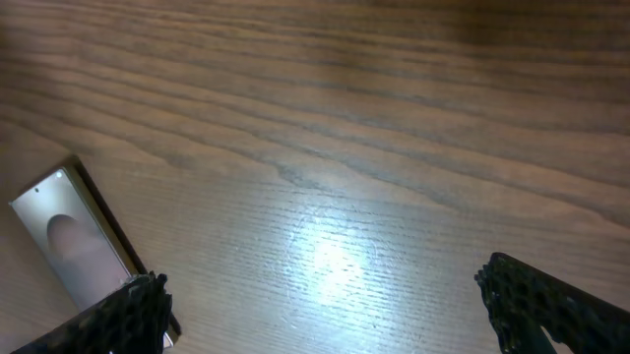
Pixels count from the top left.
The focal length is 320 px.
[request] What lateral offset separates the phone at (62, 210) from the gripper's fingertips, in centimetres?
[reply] Left 19.1 cm.
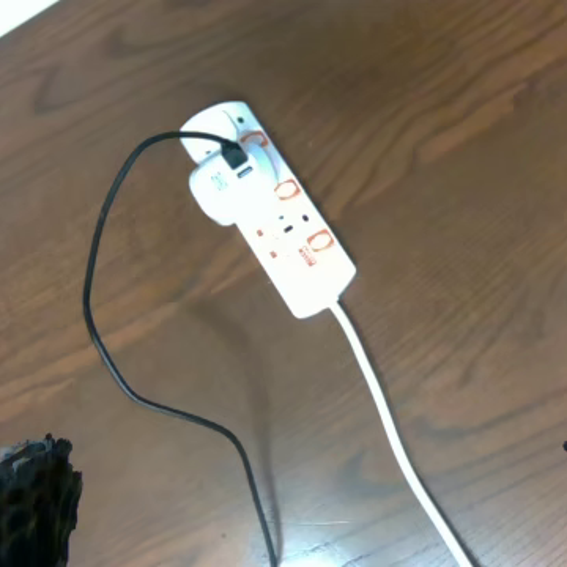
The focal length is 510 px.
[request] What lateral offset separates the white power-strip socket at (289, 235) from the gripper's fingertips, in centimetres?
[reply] Left 1.8 cm.
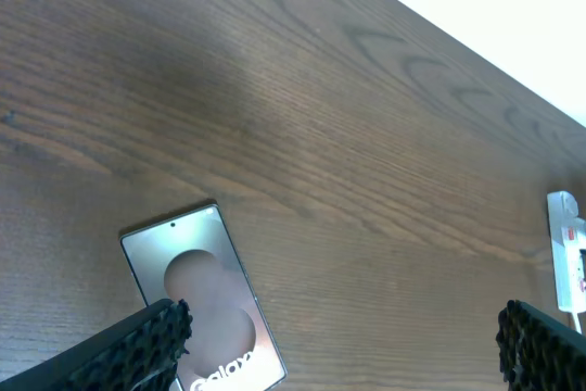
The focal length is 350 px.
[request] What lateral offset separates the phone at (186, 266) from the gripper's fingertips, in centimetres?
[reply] Left 12.5 cm.
